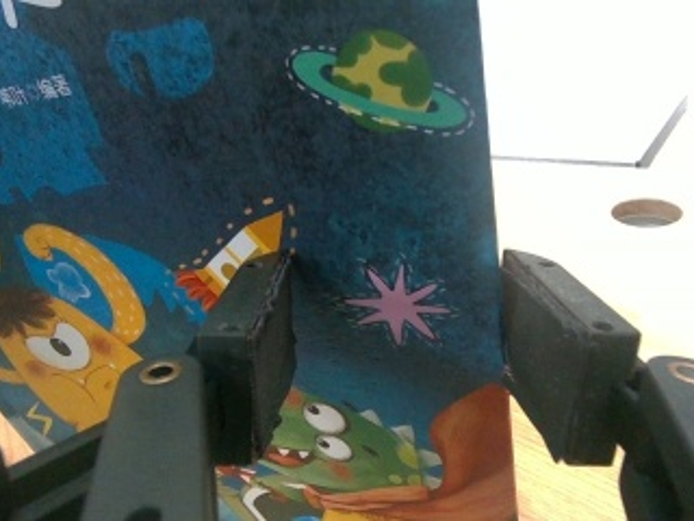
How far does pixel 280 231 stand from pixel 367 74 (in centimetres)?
3.7

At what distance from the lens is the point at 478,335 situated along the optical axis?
95 mm

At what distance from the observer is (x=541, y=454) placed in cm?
21.7

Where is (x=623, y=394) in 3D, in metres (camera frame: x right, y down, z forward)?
(0.042, 0.020, 0.070)

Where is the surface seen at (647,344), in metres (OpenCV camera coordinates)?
(0.166, 0.046, 0.256)

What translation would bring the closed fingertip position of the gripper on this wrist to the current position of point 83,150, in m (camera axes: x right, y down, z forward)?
(-0.078, -0.036, 0.008)

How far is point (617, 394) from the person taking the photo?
2.82 inches

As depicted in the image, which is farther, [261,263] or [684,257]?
[684,257]

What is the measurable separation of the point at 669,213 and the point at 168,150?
0.398 m

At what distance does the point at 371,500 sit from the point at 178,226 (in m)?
0.103

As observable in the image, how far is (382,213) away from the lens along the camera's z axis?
9.1 cm

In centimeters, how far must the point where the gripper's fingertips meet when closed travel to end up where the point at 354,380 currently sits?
2.4

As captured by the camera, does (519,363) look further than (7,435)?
No

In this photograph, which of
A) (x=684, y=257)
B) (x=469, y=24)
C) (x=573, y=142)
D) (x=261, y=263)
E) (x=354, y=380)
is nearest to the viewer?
(x=469, y=24)

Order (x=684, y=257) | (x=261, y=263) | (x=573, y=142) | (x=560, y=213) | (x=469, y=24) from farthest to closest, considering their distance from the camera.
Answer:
(x=573, y=142), (x=560, y=213), (x=684, y=257), (x=261, y=263), (x=469, y=24)

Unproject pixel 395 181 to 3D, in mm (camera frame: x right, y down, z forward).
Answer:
(9, -15, 87)

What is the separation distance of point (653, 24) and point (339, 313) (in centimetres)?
243.4

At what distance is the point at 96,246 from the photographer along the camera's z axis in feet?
0.467

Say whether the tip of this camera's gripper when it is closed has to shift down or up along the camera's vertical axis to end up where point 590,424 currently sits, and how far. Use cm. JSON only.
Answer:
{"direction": "down", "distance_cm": 1.8}

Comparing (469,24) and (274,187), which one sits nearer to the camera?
(469,24)

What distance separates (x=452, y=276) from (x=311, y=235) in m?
0.030

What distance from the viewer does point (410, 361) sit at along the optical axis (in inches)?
4.12

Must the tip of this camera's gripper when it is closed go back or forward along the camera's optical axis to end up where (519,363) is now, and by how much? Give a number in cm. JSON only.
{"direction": "back", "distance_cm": 2.2}

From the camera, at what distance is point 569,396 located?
0.075 m

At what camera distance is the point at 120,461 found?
52 millimetres

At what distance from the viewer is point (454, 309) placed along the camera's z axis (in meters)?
0.094

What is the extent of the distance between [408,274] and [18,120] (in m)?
0.113
